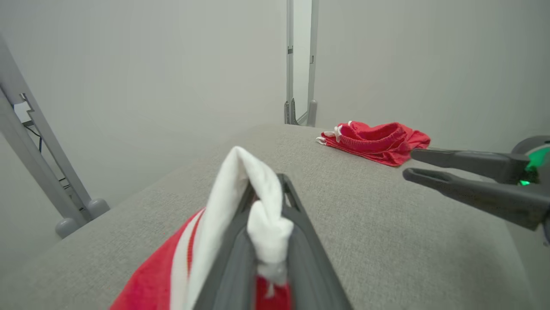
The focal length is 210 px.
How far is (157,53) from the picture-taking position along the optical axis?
538 mm

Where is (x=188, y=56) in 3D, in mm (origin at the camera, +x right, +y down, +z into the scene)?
(-253, -322, 616)

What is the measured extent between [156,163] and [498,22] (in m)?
1.124

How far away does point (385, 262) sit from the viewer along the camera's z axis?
0.214 meters

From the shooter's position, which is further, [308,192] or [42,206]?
[42,206]

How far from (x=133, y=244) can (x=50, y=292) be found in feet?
0.251

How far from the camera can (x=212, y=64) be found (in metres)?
0.696

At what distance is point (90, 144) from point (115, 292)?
43.5 cm

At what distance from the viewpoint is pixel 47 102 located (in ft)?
1.273

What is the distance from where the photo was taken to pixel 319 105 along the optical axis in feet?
3.598

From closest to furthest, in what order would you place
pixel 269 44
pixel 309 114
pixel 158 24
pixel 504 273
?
pixel 504 273, pixel 158 24, pixel 269 44, pixel 309 114

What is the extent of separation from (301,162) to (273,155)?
0.062m

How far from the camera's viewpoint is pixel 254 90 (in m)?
0.913

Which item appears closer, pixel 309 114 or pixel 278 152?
pixel 278 152

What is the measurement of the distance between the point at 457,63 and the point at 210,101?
86.0 cm

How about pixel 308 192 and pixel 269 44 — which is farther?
pixel 269 44

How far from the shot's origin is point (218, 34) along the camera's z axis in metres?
0.681

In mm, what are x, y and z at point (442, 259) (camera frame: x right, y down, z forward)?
(182, 102, 221)

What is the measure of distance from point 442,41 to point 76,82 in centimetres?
104.7

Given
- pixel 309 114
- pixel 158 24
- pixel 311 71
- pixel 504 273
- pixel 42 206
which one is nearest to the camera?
pixel 504 273

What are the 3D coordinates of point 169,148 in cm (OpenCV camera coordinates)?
(-32.1, -5.2, 64.6)

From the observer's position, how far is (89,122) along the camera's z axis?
17.98 inches

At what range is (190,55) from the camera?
0.619 m
